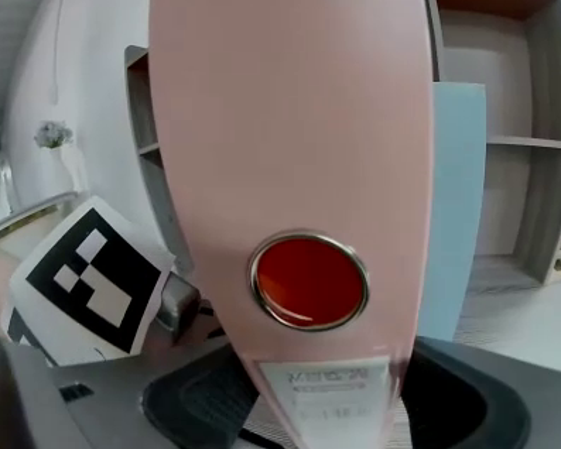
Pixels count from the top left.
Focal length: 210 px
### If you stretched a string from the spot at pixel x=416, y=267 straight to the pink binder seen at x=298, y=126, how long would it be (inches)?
1.7

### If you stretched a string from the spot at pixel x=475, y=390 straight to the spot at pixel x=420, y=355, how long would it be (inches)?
1.0

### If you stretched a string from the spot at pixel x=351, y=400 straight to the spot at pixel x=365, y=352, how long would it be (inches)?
1.2

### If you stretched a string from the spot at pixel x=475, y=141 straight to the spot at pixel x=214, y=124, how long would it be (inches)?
8.1

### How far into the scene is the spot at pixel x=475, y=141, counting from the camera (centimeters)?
13.0

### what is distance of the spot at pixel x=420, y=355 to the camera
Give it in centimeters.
5.5

